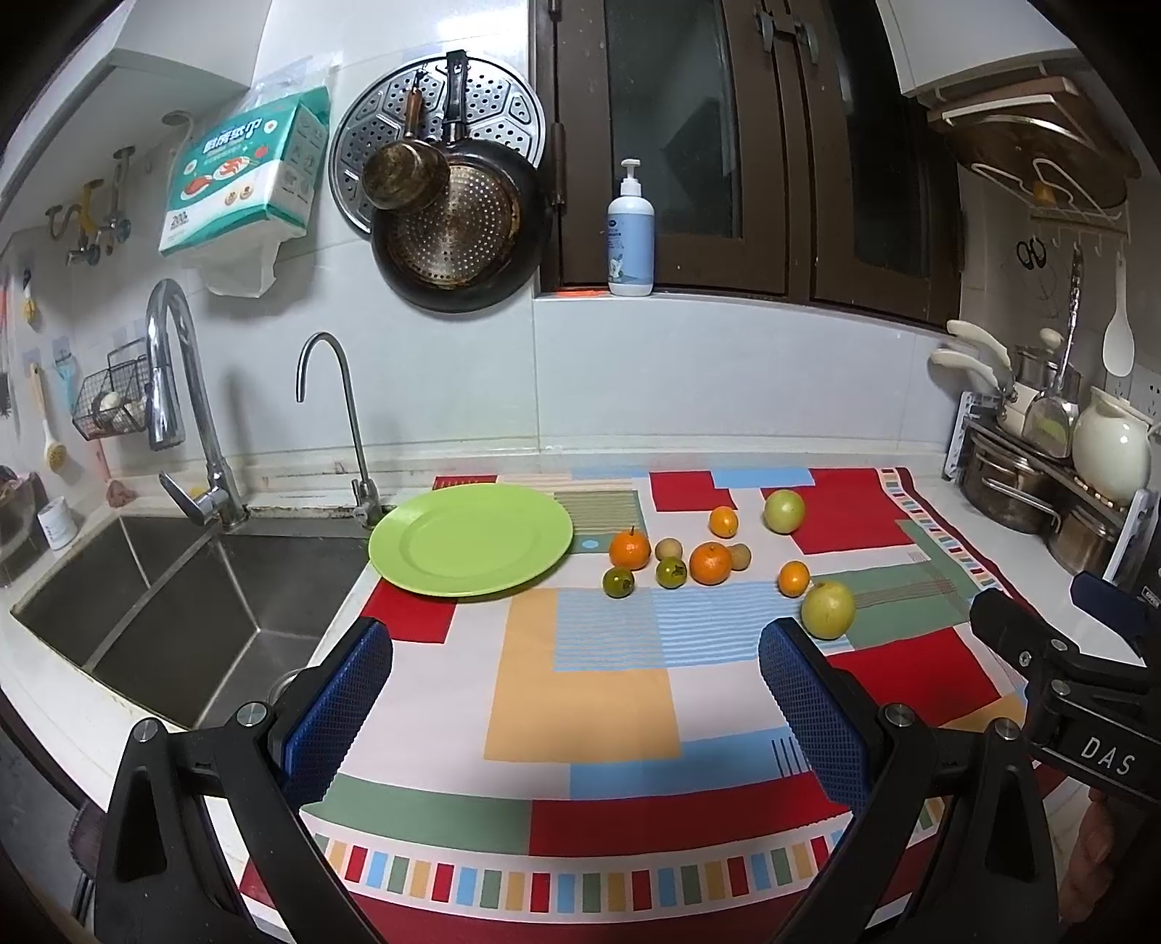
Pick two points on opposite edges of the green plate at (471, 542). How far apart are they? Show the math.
Actual size ≈ 21.8 cm
Opposite edges: (369, 556), (572, 524)
Size in the image = √((572 − 369)² + (556 − 524)²) = 206 px
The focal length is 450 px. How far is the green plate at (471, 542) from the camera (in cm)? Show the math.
Distance from the camera = focal length × actual size / size in the image = 450 × 21.8 / 206 = 47.6 cm
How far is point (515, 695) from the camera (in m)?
0.296
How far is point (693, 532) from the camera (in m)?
0.490
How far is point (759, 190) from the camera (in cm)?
49.9
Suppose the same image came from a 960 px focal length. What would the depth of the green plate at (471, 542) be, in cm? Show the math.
Distance from the camera = focal length × actual size / size in the image = 960 × 21.8 / 206 = 101.6 cm
